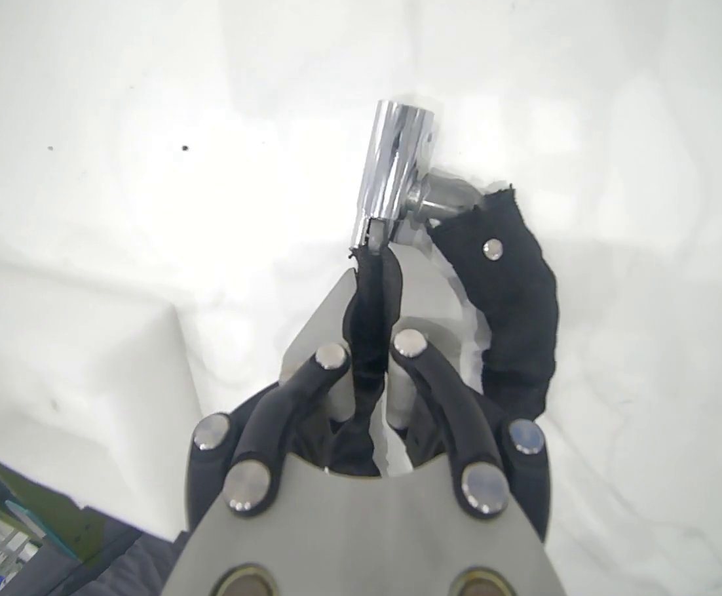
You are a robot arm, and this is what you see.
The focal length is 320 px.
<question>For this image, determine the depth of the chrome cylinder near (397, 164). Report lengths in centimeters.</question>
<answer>9.9</answer>
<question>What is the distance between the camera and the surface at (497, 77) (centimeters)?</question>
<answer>8.9</answer>
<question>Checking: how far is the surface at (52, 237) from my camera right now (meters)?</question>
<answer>0.166</answer>
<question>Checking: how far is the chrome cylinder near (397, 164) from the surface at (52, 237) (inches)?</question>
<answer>7.6</answer>
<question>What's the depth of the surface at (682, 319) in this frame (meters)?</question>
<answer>0.111</answer>
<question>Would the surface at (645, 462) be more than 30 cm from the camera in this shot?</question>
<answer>no</answer>
